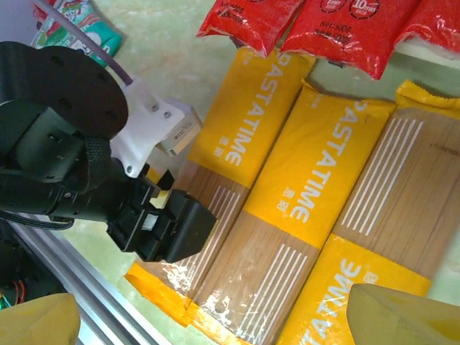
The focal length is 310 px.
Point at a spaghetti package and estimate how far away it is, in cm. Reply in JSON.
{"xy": [350, 26], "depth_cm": 23.9}
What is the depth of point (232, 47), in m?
0.383
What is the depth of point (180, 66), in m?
0.407
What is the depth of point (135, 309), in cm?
36.3
